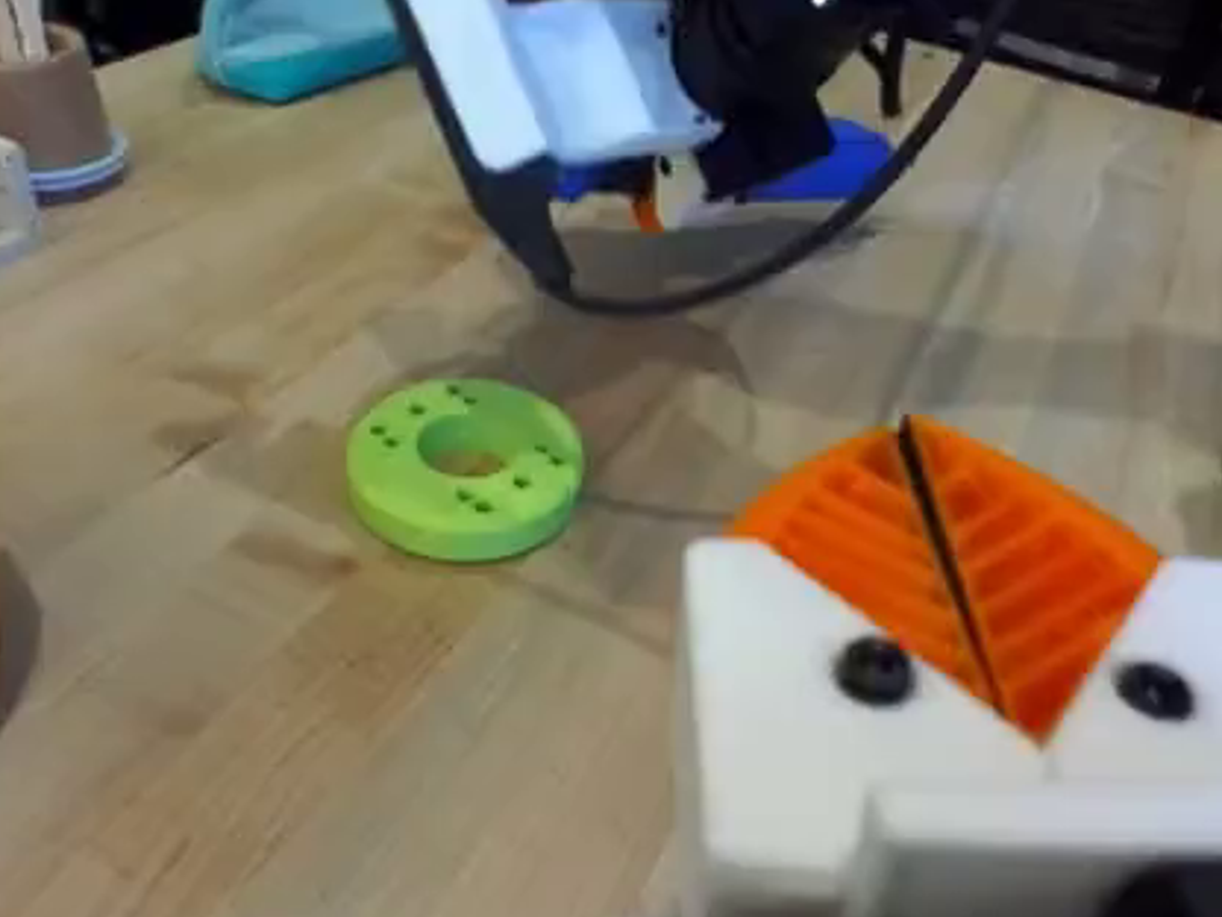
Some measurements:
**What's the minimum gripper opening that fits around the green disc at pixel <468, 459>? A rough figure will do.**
approximately 0.09m

